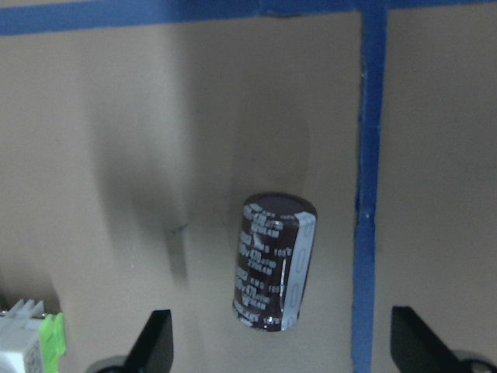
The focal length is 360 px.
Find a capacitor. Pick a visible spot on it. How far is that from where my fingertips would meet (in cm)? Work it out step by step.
Where the fingertips would meet: at (278, 316), depth ≈ 16.0 cm
Capacitor: at (278, 221), depth ≈ 13.6 cm
Forward = object depth − fingertip depth = 13.6 − 16.0 = -2.4 cm
Right of the fingertips ≈ -0.2 cm
Down from the fingertips ≈ -4.5 cm
Straight-line distance = √(forward² + right² + down²) = √((-2.4)² + (-0.2)² + (-4.5)²) = 5.1 cm
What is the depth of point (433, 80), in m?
0.143
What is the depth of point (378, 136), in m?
0.151
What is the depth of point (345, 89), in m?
0.144
